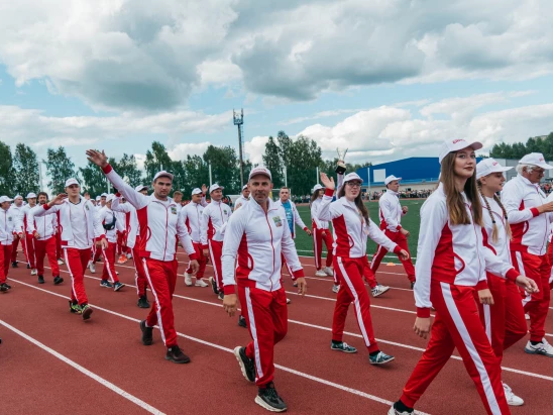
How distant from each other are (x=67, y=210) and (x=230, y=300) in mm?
5535

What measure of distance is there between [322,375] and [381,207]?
4.90 meters

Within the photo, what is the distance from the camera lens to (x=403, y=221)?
87.1 feet

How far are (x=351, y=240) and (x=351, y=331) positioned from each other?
1.66m

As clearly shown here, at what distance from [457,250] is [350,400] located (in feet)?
6.32

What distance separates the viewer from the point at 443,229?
127 inches

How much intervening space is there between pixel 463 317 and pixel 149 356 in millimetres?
4037

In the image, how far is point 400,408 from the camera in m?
3.65

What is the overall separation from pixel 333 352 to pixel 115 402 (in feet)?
8.57

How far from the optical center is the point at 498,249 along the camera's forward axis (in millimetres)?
3731

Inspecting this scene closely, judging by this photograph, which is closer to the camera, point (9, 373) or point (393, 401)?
point (393, 401)

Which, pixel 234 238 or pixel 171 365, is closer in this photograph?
pixel 234 238

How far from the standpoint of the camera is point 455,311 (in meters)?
3.15

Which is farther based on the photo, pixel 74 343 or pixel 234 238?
pixel 74 343

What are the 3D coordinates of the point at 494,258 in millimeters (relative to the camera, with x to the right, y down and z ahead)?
(1697, 400, 3491)

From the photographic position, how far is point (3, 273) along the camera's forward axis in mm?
10700

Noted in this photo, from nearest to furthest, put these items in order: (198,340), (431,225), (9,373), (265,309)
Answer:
(431,225) < (265,309) < (9,373) < (198,340)

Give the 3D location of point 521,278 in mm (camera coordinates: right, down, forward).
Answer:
(1858, 536, 3415)

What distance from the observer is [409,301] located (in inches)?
324

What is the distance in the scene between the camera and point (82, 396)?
4.54m

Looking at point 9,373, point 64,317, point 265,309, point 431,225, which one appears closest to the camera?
point 431,225

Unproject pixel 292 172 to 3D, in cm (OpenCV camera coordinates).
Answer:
(263, -596, 7524)

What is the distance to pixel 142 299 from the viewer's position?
856 centimetres
